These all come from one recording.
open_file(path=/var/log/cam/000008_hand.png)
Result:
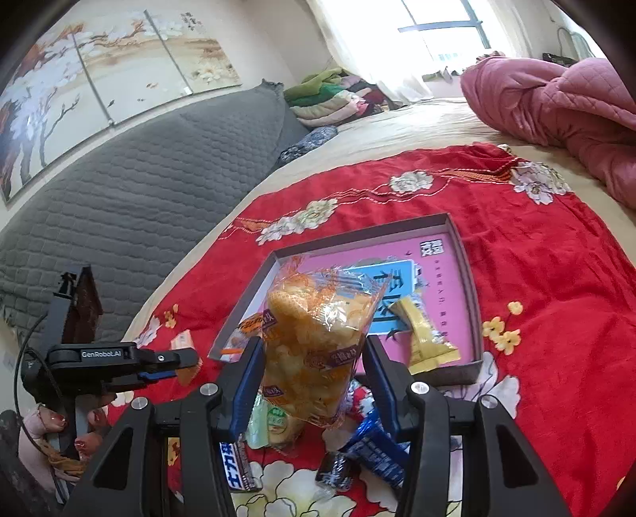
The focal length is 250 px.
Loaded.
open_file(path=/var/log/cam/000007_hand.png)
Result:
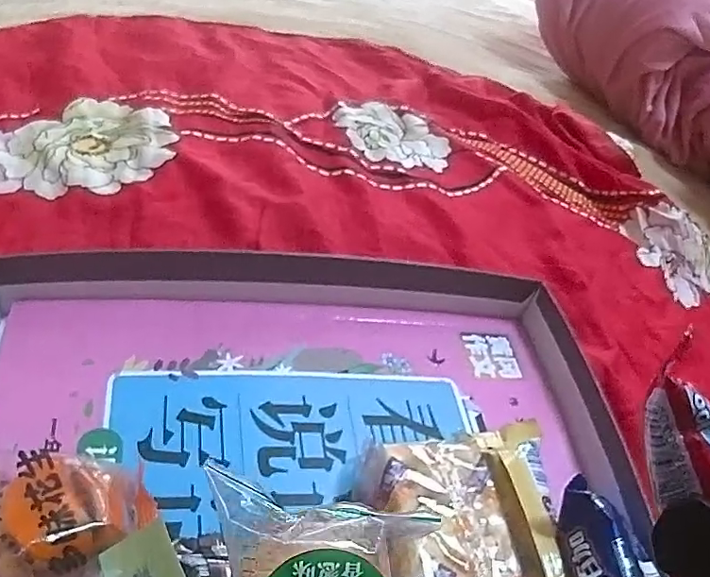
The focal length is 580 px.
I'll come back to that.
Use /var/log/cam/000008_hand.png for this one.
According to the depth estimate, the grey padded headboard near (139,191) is 65 centimetres from the camera.
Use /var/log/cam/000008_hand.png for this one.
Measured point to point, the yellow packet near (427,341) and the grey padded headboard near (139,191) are 92 centimetres apart.
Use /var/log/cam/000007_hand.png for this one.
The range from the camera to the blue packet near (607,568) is 18 centimetres.
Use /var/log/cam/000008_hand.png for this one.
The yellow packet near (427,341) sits 16 centimetres from the camera.
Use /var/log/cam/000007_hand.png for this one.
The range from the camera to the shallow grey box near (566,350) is 30 centimetres.
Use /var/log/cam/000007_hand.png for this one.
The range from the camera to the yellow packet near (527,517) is 21 centimetres.
